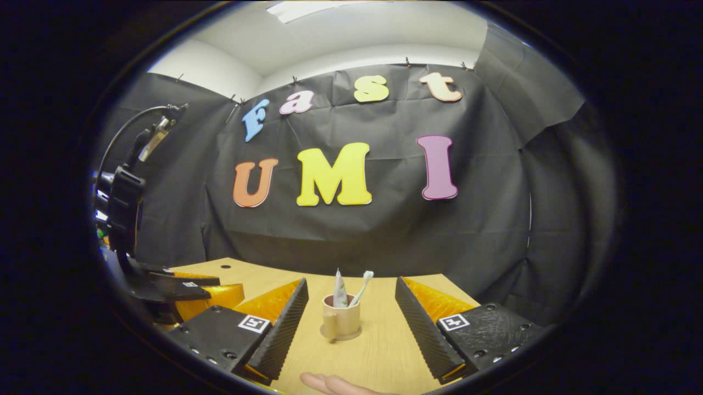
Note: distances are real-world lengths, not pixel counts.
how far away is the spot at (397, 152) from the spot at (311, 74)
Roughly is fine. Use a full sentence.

As the crow flies, the spot at (311, 74) to the spot at (397, 152) is 43 inches.

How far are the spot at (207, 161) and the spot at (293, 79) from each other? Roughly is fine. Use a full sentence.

Between the spot at (207, 161) and the spot at (293, 79), the distance is 40 inches.

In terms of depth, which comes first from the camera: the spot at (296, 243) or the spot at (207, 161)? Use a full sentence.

Between the spot at (296, 243) and the spot at (207, 161), the one more in the foreground is the spot at (296, 243).

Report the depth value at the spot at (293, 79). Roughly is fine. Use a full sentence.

The estimated depth of the spot at (293, 79) from the camera is 41 inches.

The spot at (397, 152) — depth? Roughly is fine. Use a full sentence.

Measured from the camera, the spot at (397, 152) is 28 inches away.

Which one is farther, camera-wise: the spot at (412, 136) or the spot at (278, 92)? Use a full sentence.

Of the spot at (412, 136) and the spot at (278, 92), the more remote from the camera is the spot at (278, 92).

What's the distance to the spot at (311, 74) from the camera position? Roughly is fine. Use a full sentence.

The depth of the spot at (311, 74) is 40 inches.

